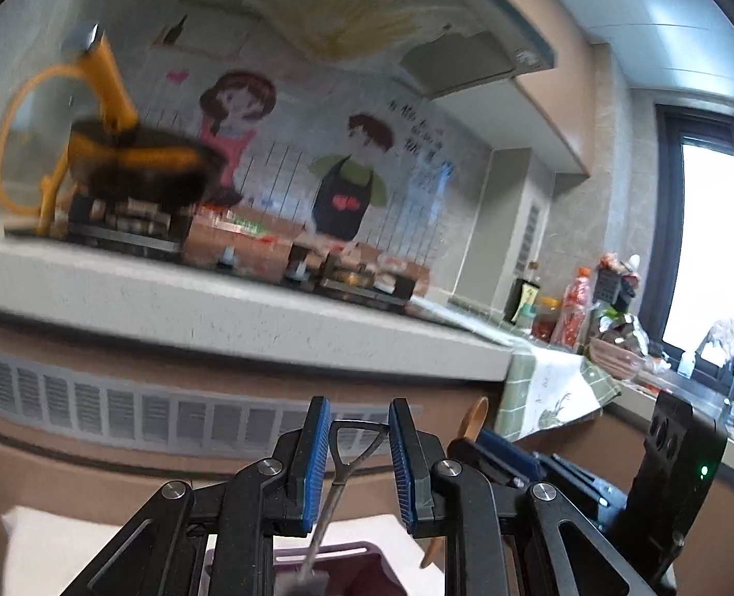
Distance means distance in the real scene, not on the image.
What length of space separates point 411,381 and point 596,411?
0.56m

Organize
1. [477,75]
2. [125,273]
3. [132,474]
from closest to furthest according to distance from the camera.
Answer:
[125,273] → [132,474] → [477,75]

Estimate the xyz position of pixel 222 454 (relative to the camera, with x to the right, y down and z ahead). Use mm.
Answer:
(-156, 166, 288)

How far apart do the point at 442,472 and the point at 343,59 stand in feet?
3.09

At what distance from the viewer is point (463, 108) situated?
3.009 ft

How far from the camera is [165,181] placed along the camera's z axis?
0.36 metres

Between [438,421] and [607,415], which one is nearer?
[438,421]

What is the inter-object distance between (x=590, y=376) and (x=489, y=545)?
31.77 inches

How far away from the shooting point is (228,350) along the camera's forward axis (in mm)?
250

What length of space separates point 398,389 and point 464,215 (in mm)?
921

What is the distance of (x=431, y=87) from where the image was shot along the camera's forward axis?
0.86 metres

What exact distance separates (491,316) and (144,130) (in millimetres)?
1063

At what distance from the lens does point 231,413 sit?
0.29 metres

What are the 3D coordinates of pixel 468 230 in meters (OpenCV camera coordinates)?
(0.388, -0.261, 1.166)

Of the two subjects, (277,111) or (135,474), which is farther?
(277,111)

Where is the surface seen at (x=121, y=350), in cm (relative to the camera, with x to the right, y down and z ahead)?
(-21.9, 4.2, 22.0)

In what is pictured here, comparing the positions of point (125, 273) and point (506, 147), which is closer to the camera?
point (125, 273)

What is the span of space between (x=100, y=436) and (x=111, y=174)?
0.33 meters

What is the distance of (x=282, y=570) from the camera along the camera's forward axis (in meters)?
0.21

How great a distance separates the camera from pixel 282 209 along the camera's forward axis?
0.82 metres

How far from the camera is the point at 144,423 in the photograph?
0.785 feet

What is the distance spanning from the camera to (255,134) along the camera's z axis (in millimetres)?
725

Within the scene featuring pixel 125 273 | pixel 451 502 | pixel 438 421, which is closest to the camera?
pixel 451 502
